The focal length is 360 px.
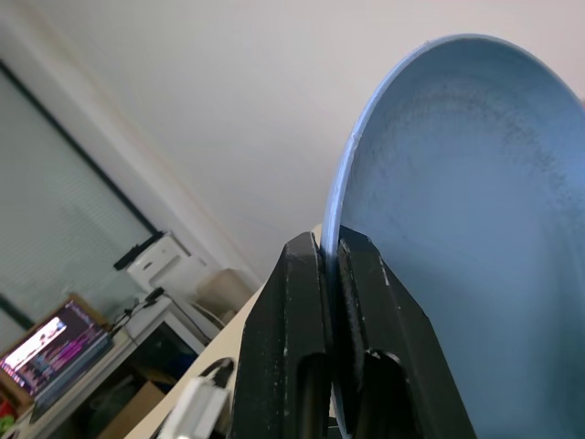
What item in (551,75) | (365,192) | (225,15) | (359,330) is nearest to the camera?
(359,330)

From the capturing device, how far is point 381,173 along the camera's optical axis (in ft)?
0.40

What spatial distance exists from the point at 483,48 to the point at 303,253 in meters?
0.12

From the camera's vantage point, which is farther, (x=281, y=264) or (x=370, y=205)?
(x=370, y=205)

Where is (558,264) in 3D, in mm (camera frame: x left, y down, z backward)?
(-135, 23, -178)

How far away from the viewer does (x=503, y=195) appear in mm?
166

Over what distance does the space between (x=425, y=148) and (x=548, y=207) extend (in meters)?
0.10

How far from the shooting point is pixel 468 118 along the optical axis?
151 millimetres

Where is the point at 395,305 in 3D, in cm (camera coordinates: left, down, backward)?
(-2.0, 1.6, -6.6)

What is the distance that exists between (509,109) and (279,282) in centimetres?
15.3

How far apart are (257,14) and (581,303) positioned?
0.81m

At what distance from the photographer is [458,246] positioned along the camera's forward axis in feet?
0.46

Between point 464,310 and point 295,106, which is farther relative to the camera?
point 295,106

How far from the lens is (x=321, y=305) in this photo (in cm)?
6.6

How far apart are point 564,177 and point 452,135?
0.08 m

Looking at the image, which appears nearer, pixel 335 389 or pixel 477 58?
pixel 335 389

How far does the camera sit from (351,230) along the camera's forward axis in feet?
0.28

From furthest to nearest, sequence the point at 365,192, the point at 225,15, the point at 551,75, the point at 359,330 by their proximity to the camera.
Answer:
1. the point at 225,15
2. the point at 551,75
3. the point at 365,192
4. the point at 359,330

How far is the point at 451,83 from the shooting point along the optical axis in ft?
0.46

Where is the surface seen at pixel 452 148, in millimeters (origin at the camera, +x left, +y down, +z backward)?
(-67, -29, -147)

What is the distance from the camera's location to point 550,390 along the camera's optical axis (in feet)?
0.49

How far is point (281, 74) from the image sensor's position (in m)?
0.83

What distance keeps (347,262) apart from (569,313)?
0.515ft
